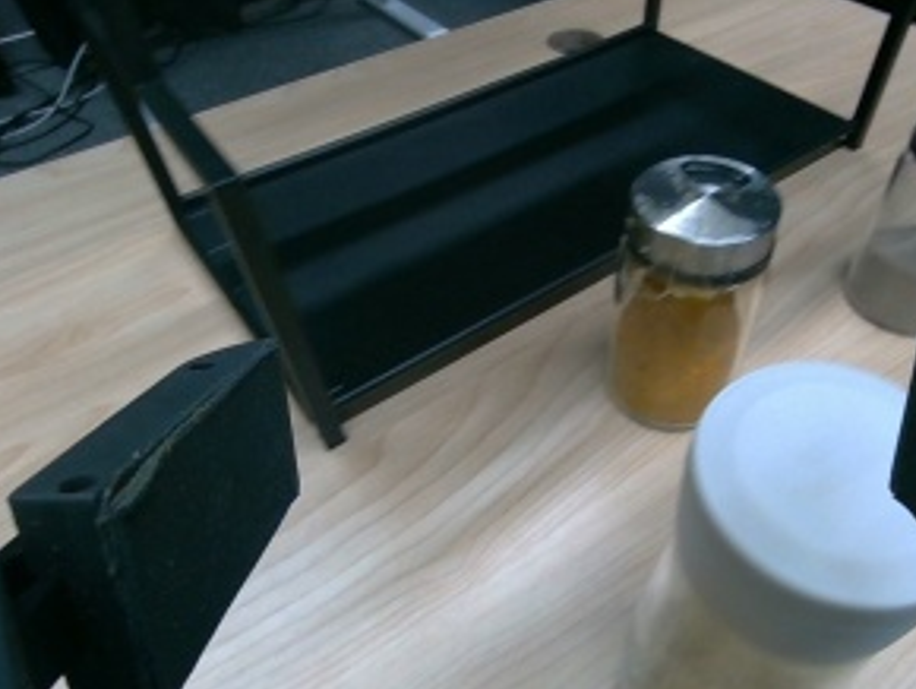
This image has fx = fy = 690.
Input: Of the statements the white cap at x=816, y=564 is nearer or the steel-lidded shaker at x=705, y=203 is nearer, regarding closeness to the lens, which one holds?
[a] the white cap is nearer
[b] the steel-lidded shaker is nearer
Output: [a]
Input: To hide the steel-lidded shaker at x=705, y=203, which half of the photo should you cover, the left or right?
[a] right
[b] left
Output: [a]
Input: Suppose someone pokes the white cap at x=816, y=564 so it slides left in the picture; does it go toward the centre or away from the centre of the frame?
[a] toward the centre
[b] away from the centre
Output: [a]
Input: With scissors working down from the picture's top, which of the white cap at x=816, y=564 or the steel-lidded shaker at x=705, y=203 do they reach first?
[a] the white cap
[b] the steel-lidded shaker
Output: [b]
